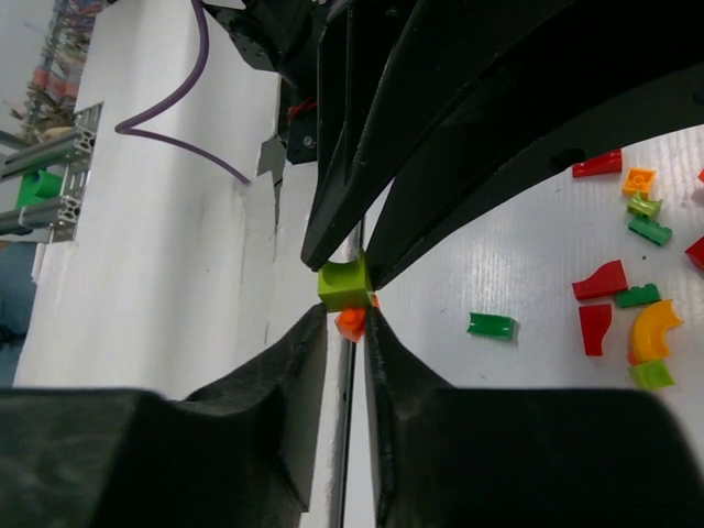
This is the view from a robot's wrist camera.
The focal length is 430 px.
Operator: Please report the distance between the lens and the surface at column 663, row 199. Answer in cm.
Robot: 28.4 cm
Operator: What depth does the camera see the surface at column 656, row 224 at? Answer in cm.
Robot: 27.7 cm
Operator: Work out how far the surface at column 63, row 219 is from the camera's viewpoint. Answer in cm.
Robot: 67.1 cm
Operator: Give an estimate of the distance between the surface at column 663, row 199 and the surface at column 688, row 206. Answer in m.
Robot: 0.014 m
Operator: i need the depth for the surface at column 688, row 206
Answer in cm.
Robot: 27.6 cm
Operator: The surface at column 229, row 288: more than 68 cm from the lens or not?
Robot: no
